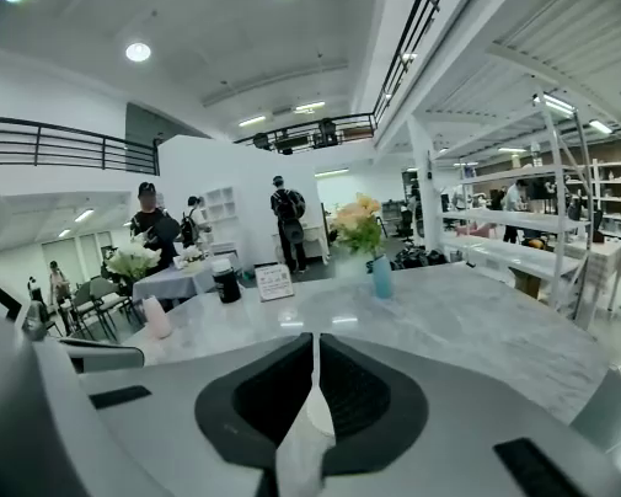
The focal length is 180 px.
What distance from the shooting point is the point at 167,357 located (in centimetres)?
36.6

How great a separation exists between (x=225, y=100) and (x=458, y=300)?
24.885ft

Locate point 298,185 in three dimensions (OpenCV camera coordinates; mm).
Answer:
(-258, -1310, 3722)

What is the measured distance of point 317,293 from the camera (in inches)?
25.01

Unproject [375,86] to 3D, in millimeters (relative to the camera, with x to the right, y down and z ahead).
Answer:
(1734, -4400, 3909)

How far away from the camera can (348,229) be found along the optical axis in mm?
485

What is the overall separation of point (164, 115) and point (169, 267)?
211.83 inches

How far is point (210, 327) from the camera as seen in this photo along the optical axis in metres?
0.502

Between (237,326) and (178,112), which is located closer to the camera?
(237,326)

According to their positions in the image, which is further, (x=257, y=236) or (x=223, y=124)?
(x=223, y=124)

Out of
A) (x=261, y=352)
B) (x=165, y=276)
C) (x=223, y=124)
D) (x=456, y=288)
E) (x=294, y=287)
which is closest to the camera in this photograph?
(x=261, y=352)

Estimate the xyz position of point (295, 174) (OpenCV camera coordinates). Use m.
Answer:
(-0.313, -1.550, 3.706)

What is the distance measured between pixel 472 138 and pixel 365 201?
2.074 metres

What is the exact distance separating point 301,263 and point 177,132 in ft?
18.918

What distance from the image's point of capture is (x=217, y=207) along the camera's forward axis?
3715 millimetres

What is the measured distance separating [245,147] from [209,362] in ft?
13.795

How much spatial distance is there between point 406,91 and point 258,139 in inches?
168.92

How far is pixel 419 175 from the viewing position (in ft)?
8.380

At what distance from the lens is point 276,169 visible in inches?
144.26

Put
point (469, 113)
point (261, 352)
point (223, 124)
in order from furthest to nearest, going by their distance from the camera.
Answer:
point (223, 124), point (469, 113), point (261, 352)

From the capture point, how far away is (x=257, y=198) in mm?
3702

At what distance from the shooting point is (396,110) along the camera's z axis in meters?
2.693

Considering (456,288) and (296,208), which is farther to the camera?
(296,208)
